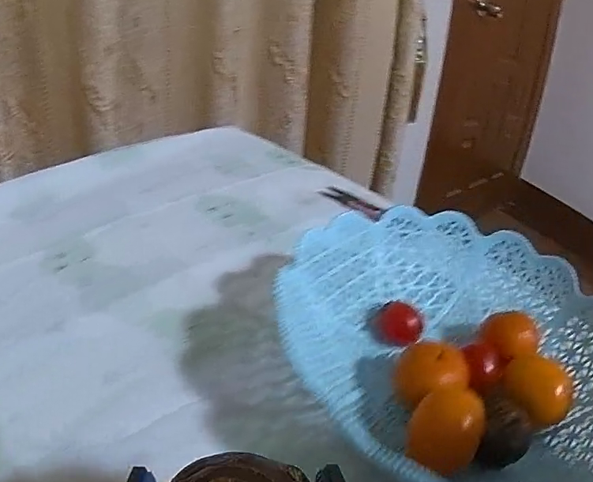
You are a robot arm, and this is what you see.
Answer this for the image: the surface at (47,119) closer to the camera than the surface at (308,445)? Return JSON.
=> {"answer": false}
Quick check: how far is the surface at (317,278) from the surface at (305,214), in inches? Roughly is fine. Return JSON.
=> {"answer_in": 6}
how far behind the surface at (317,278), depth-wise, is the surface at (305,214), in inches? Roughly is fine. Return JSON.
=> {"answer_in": 6}
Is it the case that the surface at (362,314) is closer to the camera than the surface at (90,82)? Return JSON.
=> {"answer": true}
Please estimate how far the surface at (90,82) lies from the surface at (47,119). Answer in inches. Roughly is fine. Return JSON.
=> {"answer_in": 4}
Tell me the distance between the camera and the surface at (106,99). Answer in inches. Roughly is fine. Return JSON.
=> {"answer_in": 24}
